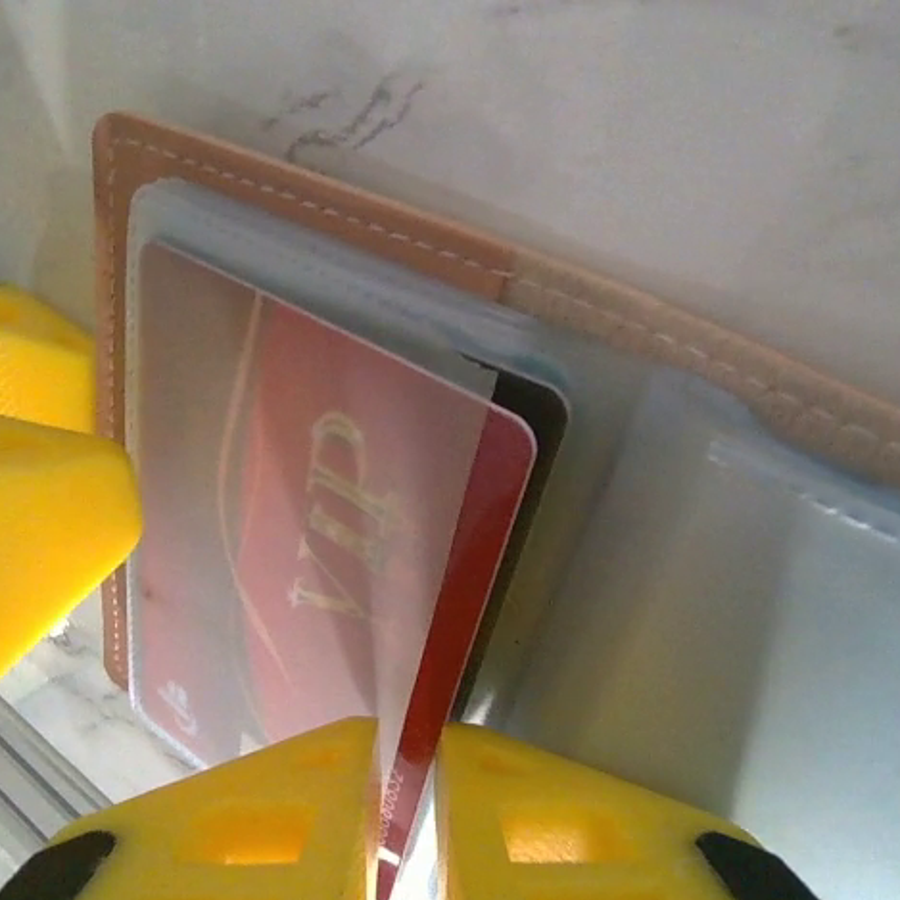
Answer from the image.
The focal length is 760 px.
Input: Suppose you drive the end effector forward by 2 cm. Would you still come up short of the red credit card at 307,557? Answer yes or no.
Output: no
Input: How far is the tan leather card holder at 653,336 laterally from where the fingertips are? Round it.
Output: right by 2 cm
Input: Determine the vertical component, in the gripper camera image, of the black card at 545,432's offset from the gripper's pointing line. Round it.
Output: up by 5 cm
Input: in my own camera frame should I move up or down so I'm pointing straight at the tan leather card holder at 653,336
Output: up
